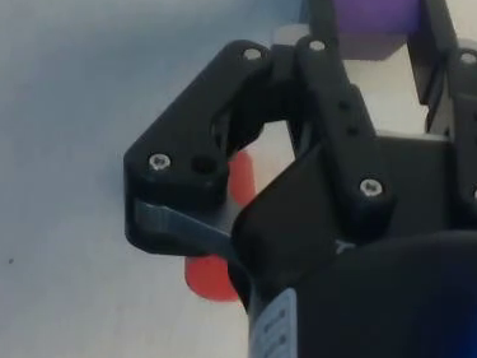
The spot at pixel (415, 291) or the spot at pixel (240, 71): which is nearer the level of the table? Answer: the spot at pixel (240, 71)
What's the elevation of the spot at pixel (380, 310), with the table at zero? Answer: 6.9 inches
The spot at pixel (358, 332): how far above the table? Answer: 7.0 inches
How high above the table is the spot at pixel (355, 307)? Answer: 6.9 inches
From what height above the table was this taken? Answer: 9.7 inches
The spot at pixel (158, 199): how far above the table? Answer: 5.2 inches
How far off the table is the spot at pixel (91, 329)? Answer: 0.0 inches
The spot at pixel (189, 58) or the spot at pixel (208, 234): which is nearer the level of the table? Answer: the spot at pixel (189, 58)
